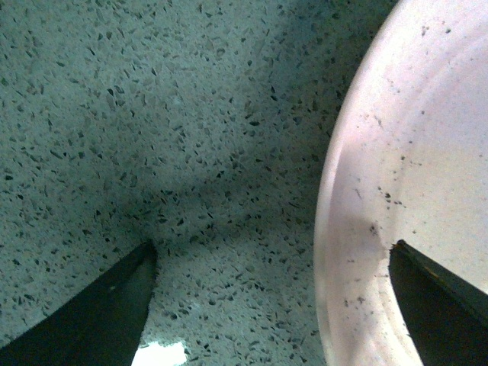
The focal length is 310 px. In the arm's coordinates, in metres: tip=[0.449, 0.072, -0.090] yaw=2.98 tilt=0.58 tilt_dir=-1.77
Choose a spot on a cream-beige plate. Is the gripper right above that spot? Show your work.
Cream-beige plate: pixel (406, 175)
Going straight down, the gripper lands at: (268, 249)
Offset right in the picture ≈ 0.048 m
Offset up in the picture ≈ 0.027 m
Picture right, in the arm's axes = (cos(yaw), sin(yaw)) = (cos(2.98), sin(2.98)) = (-0.987, 0.161)
Picture up, in the arm's axes = (-sin(yaw), cos(yaw)) = (-0.161, -0.987)
Move = offset right × picture right + offset up × picture up = 0.048 × (-0.987, 0.161) + 0.027 × (-0.161, -0.987) = (-0.052, -0.019) m
Target = tip + move = (0.449, 0.072) + (-0.052, -0.019) = (0.397, 0.053) m
Distance to move = √((-0.052)² + (-0.019)²) = 0.055 m
Lined up (within 0.02 m)? 0.055 ≥ 0.02, so no
